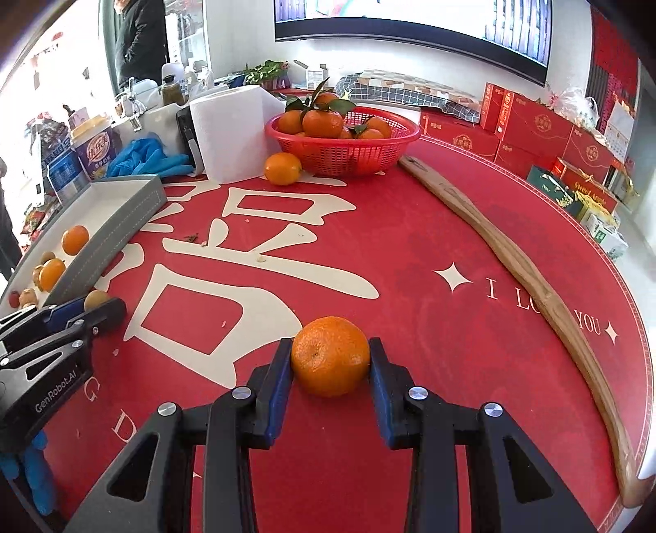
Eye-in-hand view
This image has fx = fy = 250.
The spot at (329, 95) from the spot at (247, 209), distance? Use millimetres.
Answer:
My estimate is 156mm.
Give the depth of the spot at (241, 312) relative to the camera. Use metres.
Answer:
The depth is 0.144m.
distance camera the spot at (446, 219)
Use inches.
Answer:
The spot at (446, 219) sits about 8.0in away.
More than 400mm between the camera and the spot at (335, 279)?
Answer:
No.
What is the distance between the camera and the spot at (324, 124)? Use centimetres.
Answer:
Maybe 20.9cm.
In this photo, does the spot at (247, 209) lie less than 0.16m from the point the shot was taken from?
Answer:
No.
